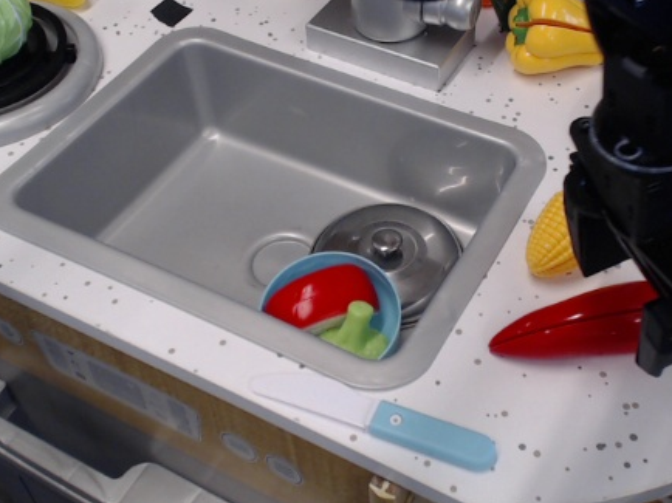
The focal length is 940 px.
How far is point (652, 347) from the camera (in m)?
0.342
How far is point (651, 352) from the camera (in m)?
0.346
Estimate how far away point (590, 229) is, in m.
0.382
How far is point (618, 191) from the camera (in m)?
0.327
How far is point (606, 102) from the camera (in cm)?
29.9
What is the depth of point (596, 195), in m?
0.370
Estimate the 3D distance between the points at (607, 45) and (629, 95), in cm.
1.7
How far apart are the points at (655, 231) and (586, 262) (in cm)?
7.7
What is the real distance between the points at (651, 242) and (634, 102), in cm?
6.3
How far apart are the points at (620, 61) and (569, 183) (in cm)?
9.9
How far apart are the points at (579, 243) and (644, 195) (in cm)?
8.2
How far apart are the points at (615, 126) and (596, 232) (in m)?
0.092
